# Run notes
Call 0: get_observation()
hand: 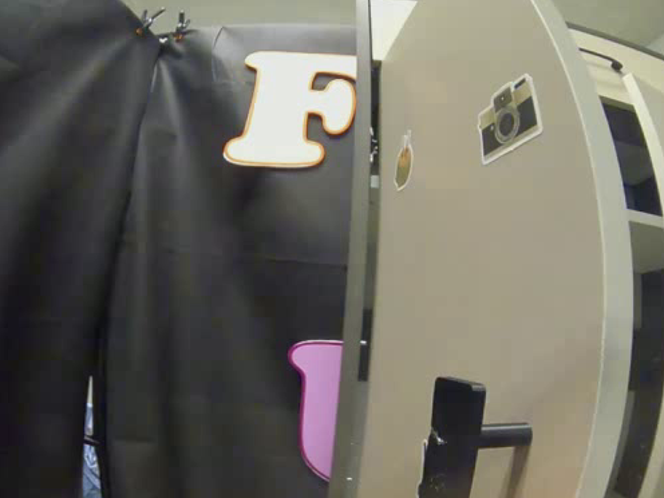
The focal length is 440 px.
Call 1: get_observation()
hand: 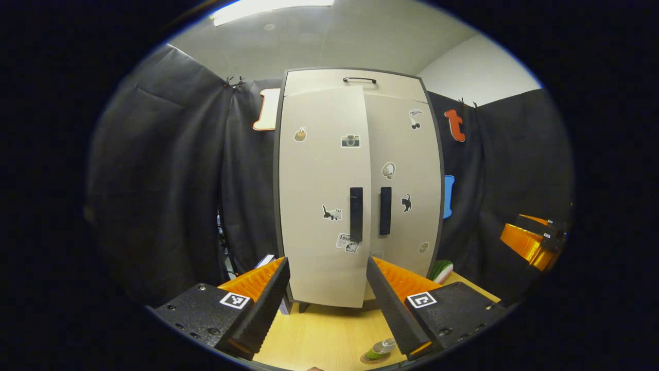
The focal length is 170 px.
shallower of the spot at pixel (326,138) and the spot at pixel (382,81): The spot at pixel (326,138)
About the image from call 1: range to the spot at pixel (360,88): 31.8 centimeters
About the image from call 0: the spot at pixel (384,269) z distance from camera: 35.3 centimeters
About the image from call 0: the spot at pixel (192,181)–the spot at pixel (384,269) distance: 51.3 centimeters
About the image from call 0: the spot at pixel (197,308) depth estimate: 67.8 centimeters
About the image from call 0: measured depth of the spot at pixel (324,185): 73.4 centimeters
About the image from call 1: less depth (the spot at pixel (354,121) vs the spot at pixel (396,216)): The spot at pixel (354,121)
